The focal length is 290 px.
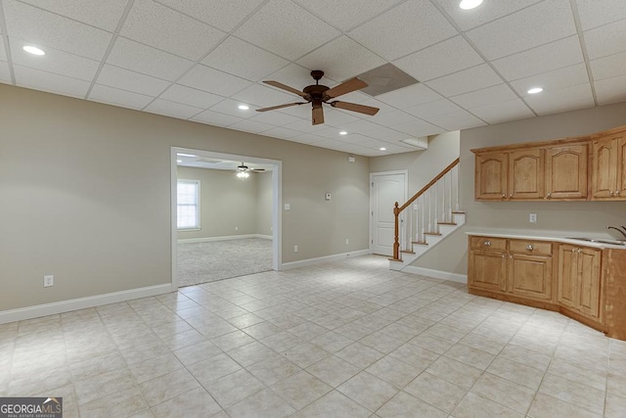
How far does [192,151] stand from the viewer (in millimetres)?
4762

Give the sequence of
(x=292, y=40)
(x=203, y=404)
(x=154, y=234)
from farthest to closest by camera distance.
1. (x=154, y=234)
2. (x=292, y=40)
3. (x=203, y=404)

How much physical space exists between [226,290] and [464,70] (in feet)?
14.3

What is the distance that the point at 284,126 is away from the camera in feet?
16.4

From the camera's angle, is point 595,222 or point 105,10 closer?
point 105,10

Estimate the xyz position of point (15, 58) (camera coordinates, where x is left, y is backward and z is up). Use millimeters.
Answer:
(2776, -2689, 1404)

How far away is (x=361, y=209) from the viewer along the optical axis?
785 cm

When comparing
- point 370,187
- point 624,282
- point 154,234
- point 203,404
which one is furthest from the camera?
point 370,187

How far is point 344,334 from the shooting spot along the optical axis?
3.08 meters

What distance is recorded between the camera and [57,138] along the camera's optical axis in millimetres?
3613

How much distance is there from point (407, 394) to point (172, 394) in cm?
172

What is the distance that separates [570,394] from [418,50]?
2.94 meters

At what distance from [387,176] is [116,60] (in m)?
6.30

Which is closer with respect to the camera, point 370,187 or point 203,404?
point 203,404

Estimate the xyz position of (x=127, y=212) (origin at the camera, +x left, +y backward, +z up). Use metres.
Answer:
(2.66, -4.13, -0.06)

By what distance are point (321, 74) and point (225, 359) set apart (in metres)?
2.84

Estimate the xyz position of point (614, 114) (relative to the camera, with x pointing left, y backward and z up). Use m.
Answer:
(-3.90, -3.73, 1.23)

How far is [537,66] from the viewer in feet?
9.08

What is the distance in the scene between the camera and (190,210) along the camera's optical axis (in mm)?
10188

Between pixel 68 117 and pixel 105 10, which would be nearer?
pixel 105 10

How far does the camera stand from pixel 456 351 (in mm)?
2725

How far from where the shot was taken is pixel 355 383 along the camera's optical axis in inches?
88.0

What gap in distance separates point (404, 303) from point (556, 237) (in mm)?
2281
